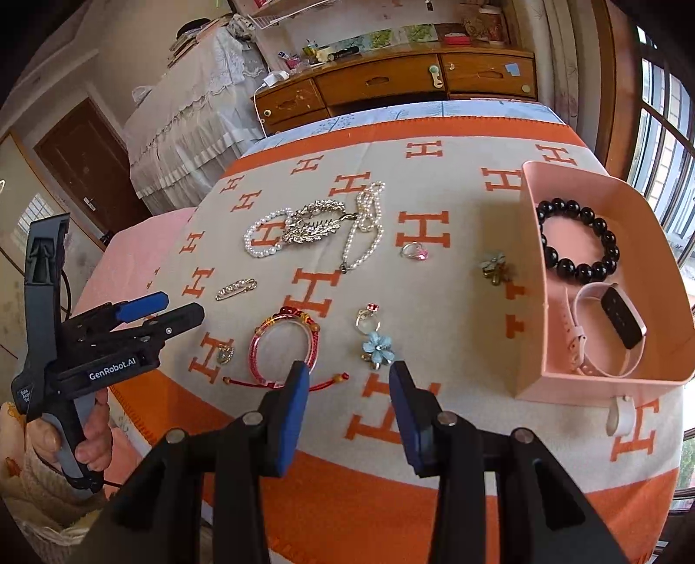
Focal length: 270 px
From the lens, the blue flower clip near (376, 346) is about 6.3 inches away.
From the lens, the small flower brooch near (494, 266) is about 6.3 inches away.
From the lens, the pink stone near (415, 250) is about 8.1 inches away.
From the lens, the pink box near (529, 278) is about 5.6 inches away.
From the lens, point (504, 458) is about 2.4 inches away.
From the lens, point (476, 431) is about 2.6 inches away.
